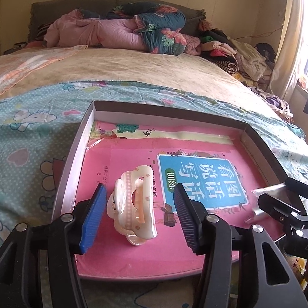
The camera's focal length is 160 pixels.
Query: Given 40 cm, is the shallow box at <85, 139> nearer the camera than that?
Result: yes
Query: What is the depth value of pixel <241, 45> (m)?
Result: Roughly 1.358 m from the viewpoint.
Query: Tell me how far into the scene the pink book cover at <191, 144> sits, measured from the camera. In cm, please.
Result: The camera is 24.7 cm from the pink book cover at <191, 144>.
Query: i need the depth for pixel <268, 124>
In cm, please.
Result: It's about 41.9 cm away.
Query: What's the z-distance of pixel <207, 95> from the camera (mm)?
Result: Estimated at 469 mm.
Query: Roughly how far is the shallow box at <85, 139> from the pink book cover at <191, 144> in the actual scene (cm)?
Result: Straight line: 15.7 cm.
